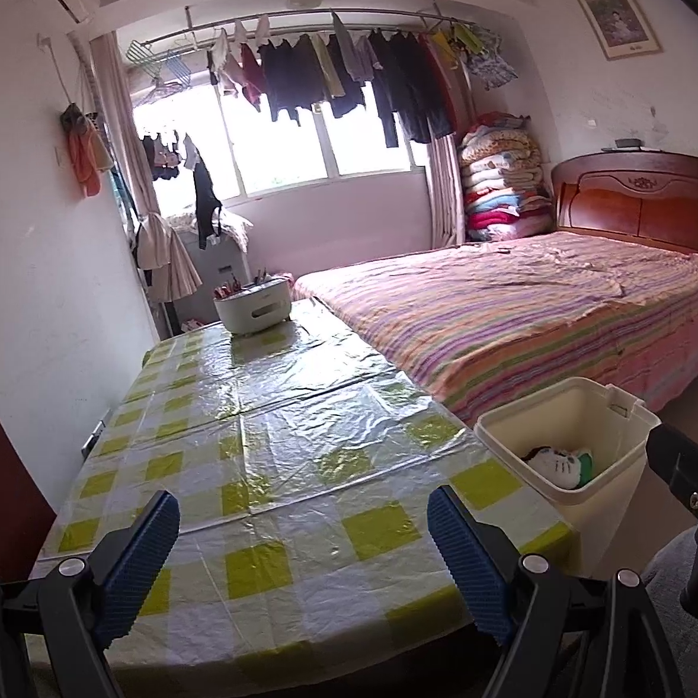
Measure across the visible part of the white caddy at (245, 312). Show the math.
Actual size ≈ 20.1 cm
Endpoints: (222, 322), (289, 294)
Size in the image = √((289 − 222)² + (322 − 294)²) = 73 px
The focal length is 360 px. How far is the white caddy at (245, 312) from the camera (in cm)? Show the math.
Depth = focal length × actual size / size in the image = 360 × 20.1 / 73 = 99.1 cm
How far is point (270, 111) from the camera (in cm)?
204.6
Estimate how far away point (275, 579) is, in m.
0.271
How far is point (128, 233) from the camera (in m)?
1.627
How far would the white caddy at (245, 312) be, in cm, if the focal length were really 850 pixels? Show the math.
Depth = focal length × actual size / size in the image = 850 × 20.1 / 73 = 234.0 cm
